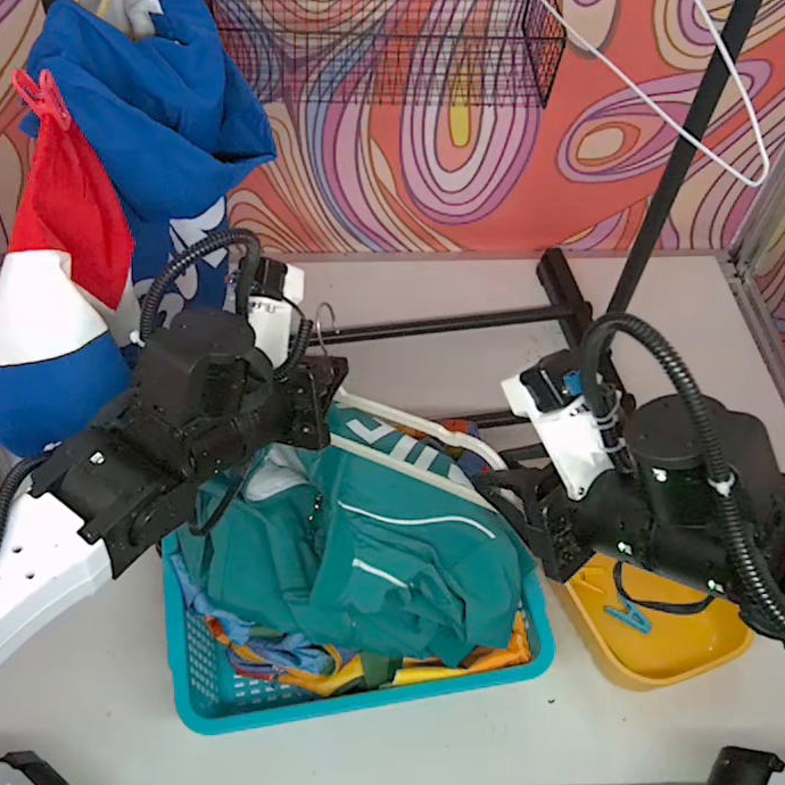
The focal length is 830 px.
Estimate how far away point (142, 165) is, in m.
0.634
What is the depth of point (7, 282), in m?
0.575
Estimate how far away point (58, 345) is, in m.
0.594
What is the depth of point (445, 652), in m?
0.766
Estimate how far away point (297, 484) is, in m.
0.813
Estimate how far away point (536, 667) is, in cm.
75.9
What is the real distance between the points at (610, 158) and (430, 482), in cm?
65.2
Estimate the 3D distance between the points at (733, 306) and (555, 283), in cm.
26.2
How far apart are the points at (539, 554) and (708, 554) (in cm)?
11.0
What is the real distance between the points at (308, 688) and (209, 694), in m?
0.096
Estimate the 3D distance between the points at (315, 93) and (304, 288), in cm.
50.0
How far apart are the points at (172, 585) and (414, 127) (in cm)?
65.8
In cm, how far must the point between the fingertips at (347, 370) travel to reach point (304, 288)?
10.4
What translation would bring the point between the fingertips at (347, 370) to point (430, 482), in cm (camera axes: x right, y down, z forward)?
6.8, 9.3, -2.7
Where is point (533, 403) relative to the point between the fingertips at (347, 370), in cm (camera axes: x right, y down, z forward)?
11.6, 1.6, -17.1
